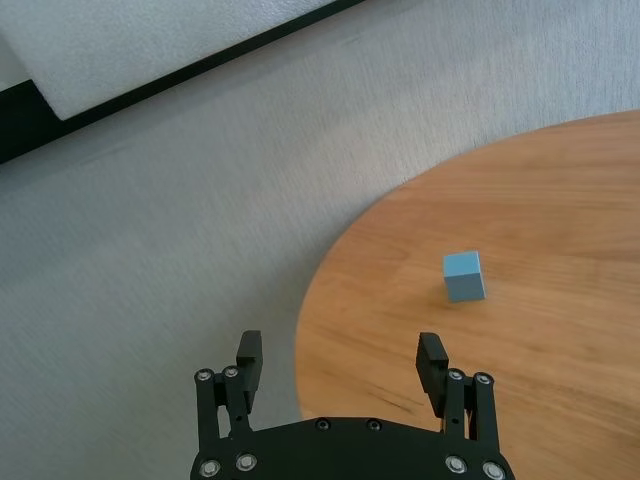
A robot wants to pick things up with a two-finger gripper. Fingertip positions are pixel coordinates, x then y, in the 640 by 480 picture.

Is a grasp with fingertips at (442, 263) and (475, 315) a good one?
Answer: Yes

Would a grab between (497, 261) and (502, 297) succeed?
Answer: No

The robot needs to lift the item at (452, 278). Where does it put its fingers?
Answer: [[435, 287], [496, 279]]

